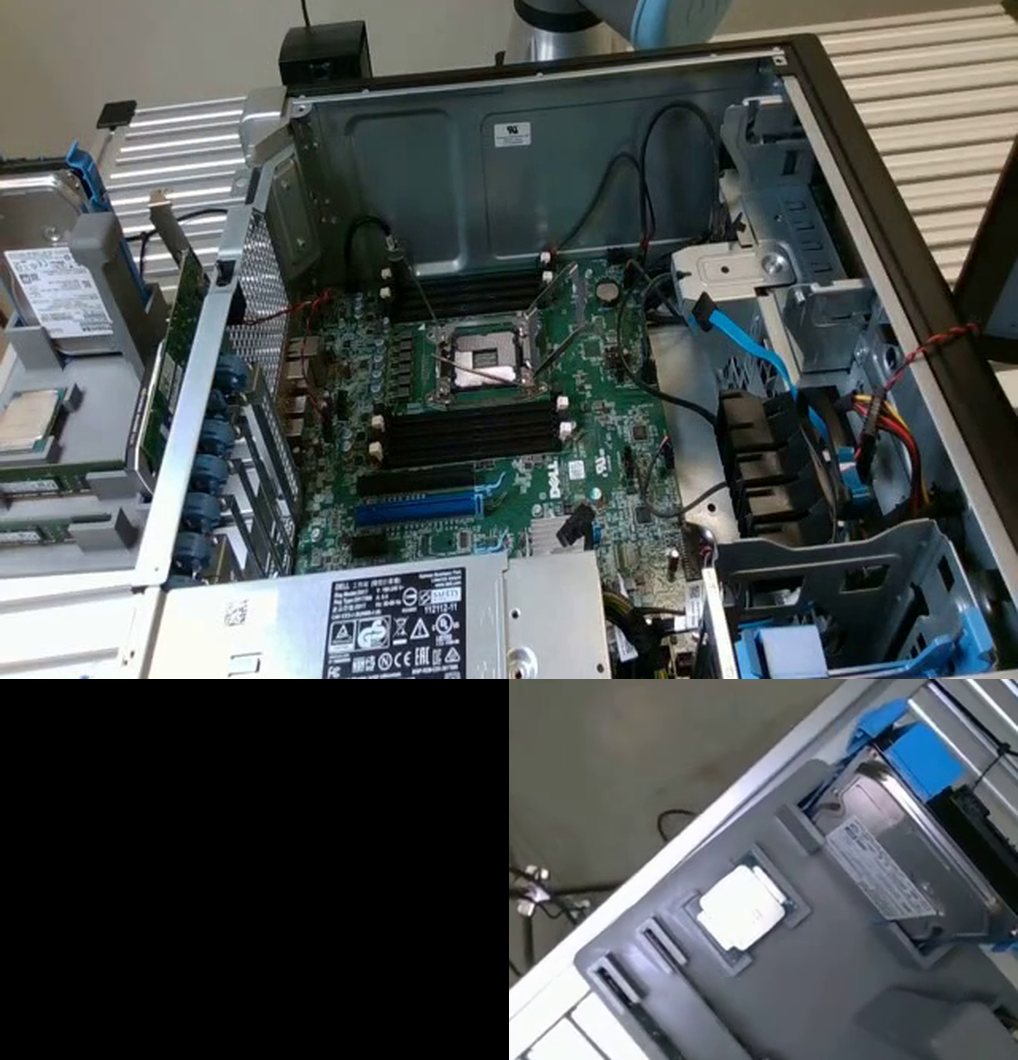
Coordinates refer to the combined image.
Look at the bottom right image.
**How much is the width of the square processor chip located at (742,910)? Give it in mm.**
53 mm

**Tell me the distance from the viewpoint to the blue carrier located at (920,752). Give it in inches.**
8.7 in

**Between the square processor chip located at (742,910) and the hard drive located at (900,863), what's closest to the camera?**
the hard drive

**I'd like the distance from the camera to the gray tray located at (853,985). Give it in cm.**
36.9 cm

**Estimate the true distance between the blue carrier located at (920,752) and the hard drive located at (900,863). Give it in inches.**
2.5 in

